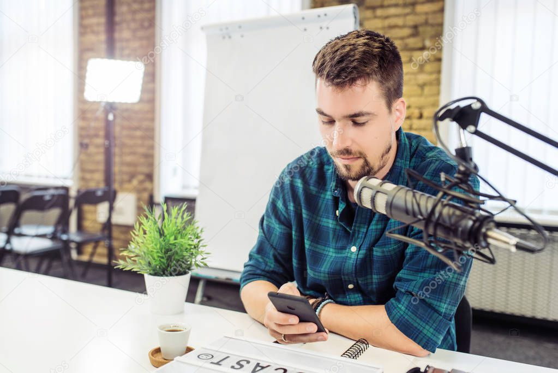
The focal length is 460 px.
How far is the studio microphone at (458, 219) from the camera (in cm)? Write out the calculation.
Edge pixels: (354, 186), (539, 251)
Real size across the line of sight: about 25.6 cm
Size in the image = sqrt((539 - 354)^2 + (251 - 186)^2) = 196 px
Depth = focal length * real size / size in the image = 460 * 25.6 / 196 = 60.1 cm
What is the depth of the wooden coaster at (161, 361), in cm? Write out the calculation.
Edge pixels: (152, 366), (191, 347)
Real size across the line of sight: about 8.7 cm
Size in the image = sqrt((191 - 152)^2 + (366 - 347)^2) = 43 px
Depth = focal length * real size / size in the image = 460 * 8.7 / 43 = 93.1 cm
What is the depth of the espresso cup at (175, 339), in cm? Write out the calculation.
Edge pixels: (173, 323), (172, 359)
Real size across the line of sight: about 7.3 cm
Size in the image = sqrt((173 - 172)^2 + (359 - 323)^2) = 36 px
Depth = focal length * real size / size in the image = 460 * 7.3 / 36 = 93.3 cm
